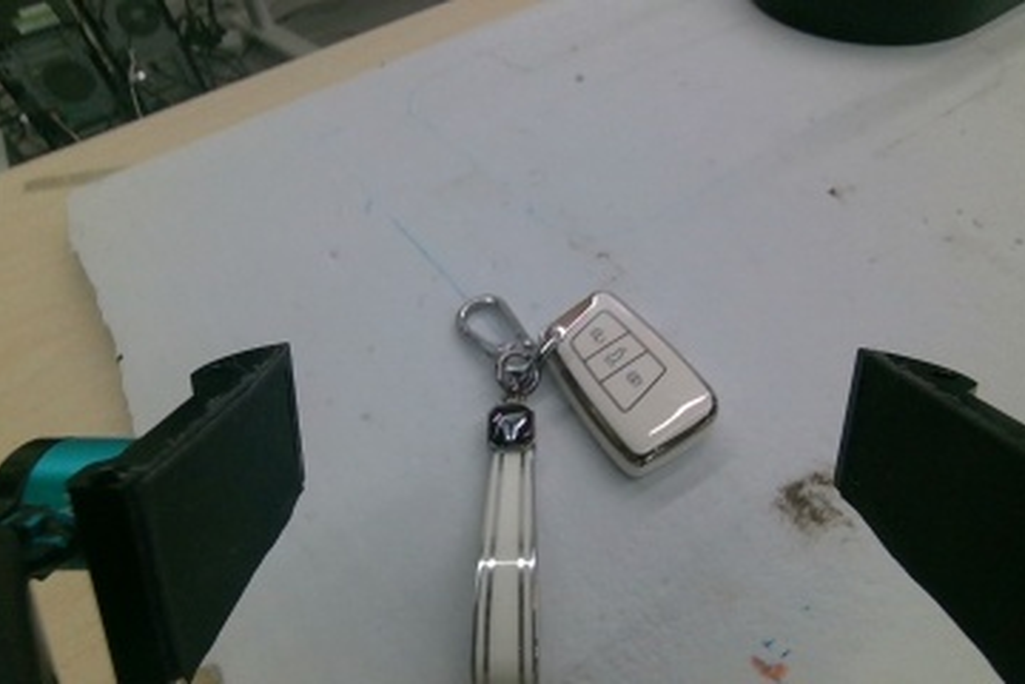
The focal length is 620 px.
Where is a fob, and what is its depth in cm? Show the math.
Position in the image: (642, 400)
Edge pixels: (567, 310), (682, 448)
Span in pixels = √((682 − 567)² + (448 − 310)²) = 180 px
Real span ≈ 6.5 cm
Depth = focal length × real span ÷ span in pixels = 620 × 6.5 ÷ 180 = 22.4 cm
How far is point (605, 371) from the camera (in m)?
0.21
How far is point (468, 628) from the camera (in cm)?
18.4
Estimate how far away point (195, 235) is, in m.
0.30
